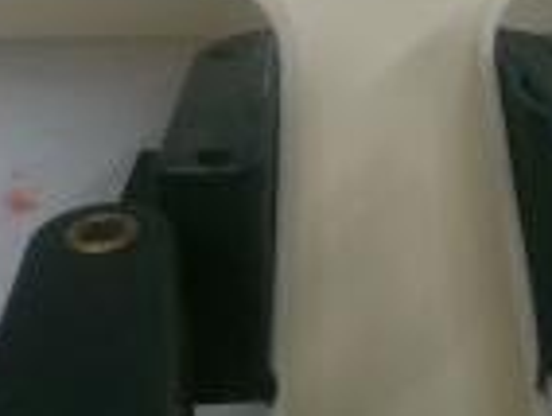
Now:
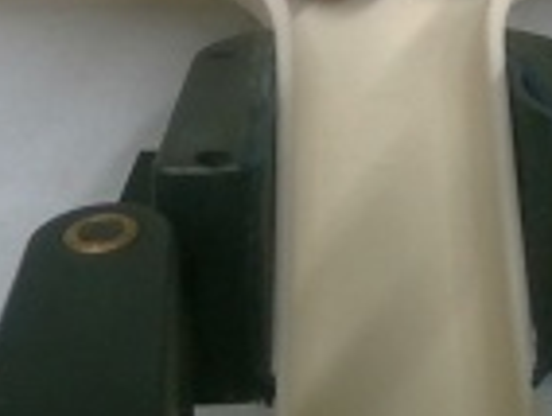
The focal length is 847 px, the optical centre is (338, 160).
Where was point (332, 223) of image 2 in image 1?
moved
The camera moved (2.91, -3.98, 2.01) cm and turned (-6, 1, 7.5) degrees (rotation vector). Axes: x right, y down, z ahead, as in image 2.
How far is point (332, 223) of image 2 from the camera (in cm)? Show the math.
Match in image 1: it moved, so can't triangulate
Estimated depth ≈ 10.0 cm
